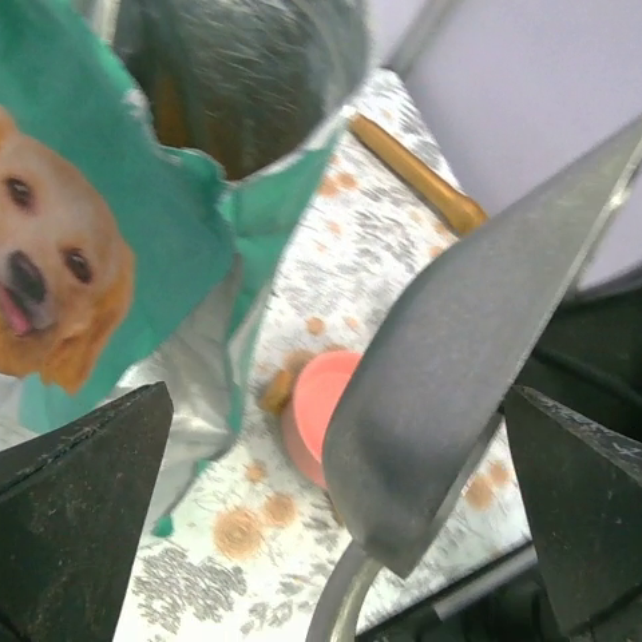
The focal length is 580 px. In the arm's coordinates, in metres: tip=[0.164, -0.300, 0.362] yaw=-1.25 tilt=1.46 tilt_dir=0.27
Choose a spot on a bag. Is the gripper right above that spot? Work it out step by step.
Bag: pixel (126, 201)
Where the gripper would land: (335, 399)
Error right in the image ≈ -0.062 m
Error up in the image ≈ 0.069 m
Image right, in the arm's axes = (cos(yaw), sin(yaw)) = (cos(-1.25), sin(-1.25)) = (0.315, -0.949)
Image up, in the arm's axes = (-sin(yaw), cos(yaw)) = (0.949, 0.315)
Move = error right * image right + error up * image up = -0.062 * (0.315, -0.949) + 0.069 * (0.949, 0.315) = (0.046, 0.081) m
Goal = tip + move = (0.164, -0.300) + (0.046, 0.081) = (0.210, -0.219) m
Length of the move = sqrt(0.046^2 + 0.081^2) = 0.093 m
Lined up (within 0.02 m)? 0.093 >= 0.02, so no
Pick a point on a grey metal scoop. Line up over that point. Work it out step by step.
Grey metal scoop: pixel (413, 424)
Where the gripper would land: (335, 399)
Error right in the image ≈ 0.012 m
Error up in the image ≈ -0.011 m
Image right, in the arm's axes = (cos(yaw), sin(yaw)) = (cos(-1.25), sin(-1.25)) = (0.315, -0.949)
Image up, in the arm's axes = (-sin(yaw), cos(yaw)) = (0.949, 0.315)
Move = error right * image right + error up * image up = 0.012 * (0.315, -0.949) + (-0.011) * (0.949, 0.315) = (-0.007, -0.015) m
Goal = tip + move = (0.164, -0.300) + (-0.007, -0.015) = (0.157, -0.315) m
Length of the move = sqrt((-0.007)^2 + (-0.015)^2) = 0.017 m
Lined up before the move (within 0.02 m)? 0.017 < 0.02, so yes
